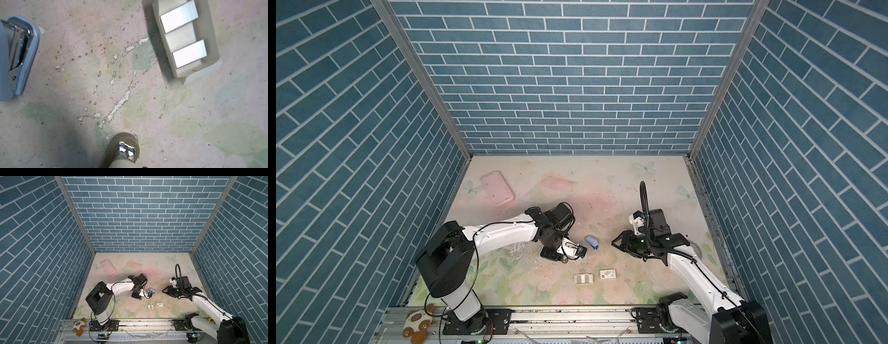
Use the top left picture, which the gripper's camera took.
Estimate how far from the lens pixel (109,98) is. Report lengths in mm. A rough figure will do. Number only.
110
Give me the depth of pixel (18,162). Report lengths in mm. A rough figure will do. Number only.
107
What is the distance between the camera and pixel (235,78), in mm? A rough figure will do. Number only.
119
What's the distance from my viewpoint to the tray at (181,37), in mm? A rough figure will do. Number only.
106
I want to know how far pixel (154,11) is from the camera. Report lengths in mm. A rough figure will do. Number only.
104
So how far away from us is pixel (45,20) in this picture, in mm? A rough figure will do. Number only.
101
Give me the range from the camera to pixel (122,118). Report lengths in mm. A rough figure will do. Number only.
113
